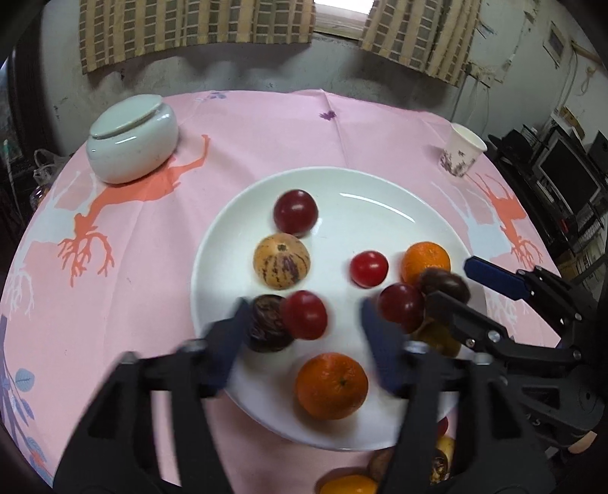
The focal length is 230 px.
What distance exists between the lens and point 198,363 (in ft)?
0.226

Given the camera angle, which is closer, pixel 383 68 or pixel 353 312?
pixel 353 312

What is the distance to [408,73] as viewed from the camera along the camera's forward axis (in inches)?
28.33

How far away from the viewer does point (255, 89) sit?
0.764m

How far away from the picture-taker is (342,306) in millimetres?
183

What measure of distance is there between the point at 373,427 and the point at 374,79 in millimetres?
1046

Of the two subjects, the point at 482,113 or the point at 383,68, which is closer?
the point at 383,68

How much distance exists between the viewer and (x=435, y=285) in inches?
5.63

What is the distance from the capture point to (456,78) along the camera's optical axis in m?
0.604

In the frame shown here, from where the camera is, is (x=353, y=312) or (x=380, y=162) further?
(x=380, y=162)

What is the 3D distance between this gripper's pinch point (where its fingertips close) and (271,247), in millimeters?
50

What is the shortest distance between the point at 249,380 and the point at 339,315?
0.282 feet

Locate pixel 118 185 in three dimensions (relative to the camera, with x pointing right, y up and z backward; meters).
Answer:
(-0.243, 0.073, -0.228)

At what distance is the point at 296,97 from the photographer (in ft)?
1.345

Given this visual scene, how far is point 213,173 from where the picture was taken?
255mm

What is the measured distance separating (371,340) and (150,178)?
0.295 metres

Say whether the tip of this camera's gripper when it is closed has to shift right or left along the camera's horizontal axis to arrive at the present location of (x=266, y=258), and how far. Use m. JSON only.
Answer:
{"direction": "left", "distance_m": 0.026}

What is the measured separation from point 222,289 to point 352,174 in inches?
6.97

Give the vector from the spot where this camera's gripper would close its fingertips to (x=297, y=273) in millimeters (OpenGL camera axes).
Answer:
(-4, 12, -32)

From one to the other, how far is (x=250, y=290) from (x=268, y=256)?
0.037 meters

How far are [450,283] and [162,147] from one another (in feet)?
1.085

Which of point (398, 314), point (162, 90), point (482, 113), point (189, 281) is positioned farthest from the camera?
point (482, 113)

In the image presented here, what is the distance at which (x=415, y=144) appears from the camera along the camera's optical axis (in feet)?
1.206

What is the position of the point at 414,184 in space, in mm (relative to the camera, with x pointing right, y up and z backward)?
(157, 81, -299)

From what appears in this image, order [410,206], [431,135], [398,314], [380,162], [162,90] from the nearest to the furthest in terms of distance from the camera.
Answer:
[398,314] → [410,206] → [380,162] → [431,135] → [162,90]

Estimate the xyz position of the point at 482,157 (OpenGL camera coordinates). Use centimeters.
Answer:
(43.8, 20.7, -42.2)

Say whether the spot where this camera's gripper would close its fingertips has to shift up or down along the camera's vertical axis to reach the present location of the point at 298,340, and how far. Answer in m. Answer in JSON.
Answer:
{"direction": "down", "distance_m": 0.038}
